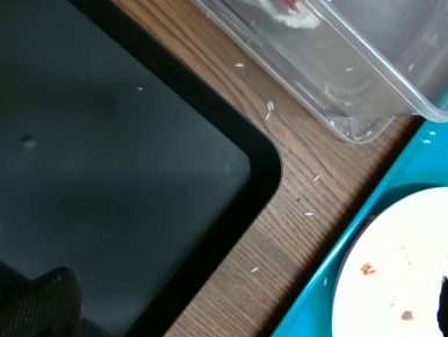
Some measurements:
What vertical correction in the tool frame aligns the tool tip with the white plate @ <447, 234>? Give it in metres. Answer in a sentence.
The gripper's vertical error to the white plate @ <447, 234>, expressed in its own frame, is 0.116 metres down.
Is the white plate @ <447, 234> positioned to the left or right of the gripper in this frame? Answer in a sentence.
To grasp the white plate @ <447, 234>, the jaws have to slide right.
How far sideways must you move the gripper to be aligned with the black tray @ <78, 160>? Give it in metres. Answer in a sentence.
Lining my fingers up with the black tray @ <78, 160> takes a sideways move of 0.116 metres left.
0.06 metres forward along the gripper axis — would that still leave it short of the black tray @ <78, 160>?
Yes
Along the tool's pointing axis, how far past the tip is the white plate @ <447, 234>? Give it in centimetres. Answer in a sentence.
The remaining forward travel before the fingers are even with the white plate @ <447, 234> is 17.1 centimetres.
